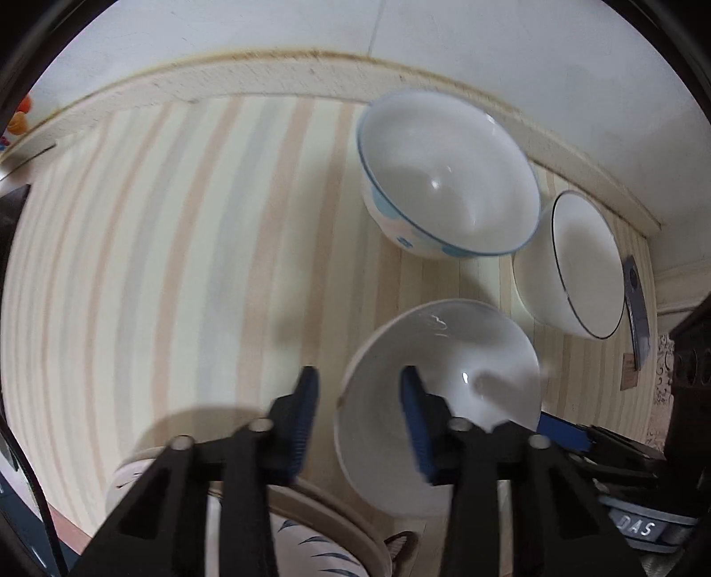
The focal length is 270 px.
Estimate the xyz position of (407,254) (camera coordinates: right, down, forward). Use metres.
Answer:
(0.033, -0.034, 0.186)

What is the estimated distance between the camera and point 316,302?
0.170 metres

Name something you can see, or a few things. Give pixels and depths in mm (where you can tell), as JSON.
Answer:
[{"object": "dark phone", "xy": [636, 306]}, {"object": "tiled wall", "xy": [489, 53]}, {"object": "striped counter", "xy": [178, 266], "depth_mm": 157}, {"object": "plain white bowl", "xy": [462, 355]}]

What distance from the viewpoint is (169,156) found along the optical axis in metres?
0.164

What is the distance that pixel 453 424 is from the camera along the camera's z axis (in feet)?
0.250

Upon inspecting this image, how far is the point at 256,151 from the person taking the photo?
0.178m

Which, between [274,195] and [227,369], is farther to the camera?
[274,195]

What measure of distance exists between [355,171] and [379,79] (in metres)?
0.094

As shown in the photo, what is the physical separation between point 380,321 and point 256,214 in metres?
0.111

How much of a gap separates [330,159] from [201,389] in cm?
18.7

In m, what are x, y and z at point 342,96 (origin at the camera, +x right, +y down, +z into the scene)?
(-0.015, -0.186, 0.195)

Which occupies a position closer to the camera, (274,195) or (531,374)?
(531,374)

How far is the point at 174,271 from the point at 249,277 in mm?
57

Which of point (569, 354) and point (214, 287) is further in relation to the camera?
point (569, 354)

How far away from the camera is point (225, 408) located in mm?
150

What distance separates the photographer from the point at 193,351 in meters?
0.152

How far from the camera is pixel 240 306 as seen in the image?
0.530ft

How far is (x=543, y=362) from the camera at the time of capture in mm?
196
